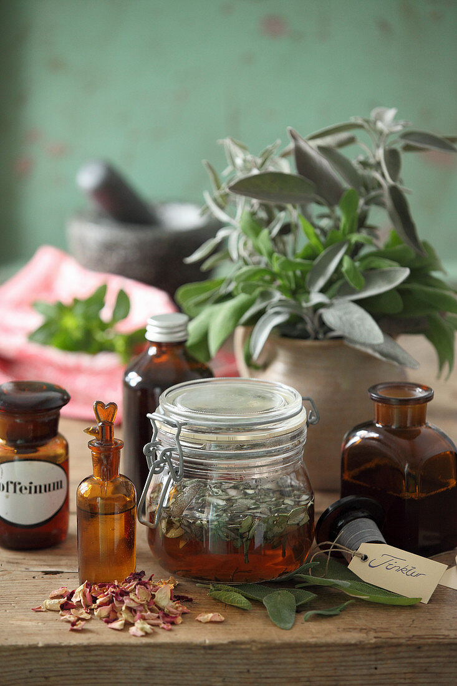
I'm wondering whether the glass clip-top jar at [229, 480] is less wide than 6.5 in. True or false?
True
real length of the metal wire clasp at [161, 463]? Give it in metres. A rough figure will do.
Estimated 0.06 m.
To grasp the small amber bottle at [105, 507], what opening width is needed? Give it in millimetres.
Just about 34 mm.
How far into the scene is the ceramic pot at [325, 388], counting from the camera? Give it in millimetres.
Around 760 mm.
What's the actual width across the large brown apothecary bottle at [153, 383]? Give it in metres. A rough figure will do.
0.06 m
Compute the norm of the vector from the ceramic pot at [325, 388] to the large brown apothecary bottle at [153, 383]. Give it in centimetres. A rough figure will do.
I'd say 12 cm.
